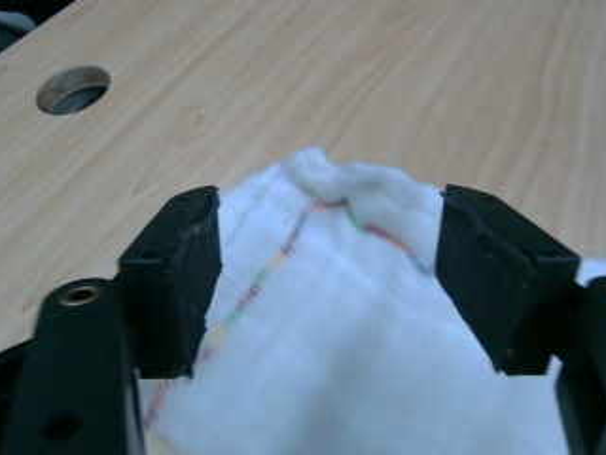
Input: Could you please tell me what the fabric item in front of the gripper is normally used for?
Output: A cloth like this is normally used for wiping or drying things.
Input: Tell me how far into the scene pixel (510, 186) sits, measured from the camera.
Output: ~20.6 centimetres
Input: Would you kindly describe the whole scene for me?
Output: A white cloth with a line of multicoloured stitching lies slightly rumpled on a light wood-grain surface. Two black gripper fingers reach in from the left and right, over the cloth. There is a round hole in the surface towards the upper left.
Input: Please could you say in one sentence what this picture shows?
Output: The picture shows a black gripper open over a white cloth with colourful stitching on a light wooden tabletop.
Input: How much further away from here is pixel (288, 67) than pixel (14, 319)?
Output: ~8.3 centimetres
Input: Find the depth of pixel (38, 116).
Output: ~26.2 centimetres
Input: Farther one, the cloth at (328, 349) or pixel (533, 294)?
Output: The cloth at (328, 349)
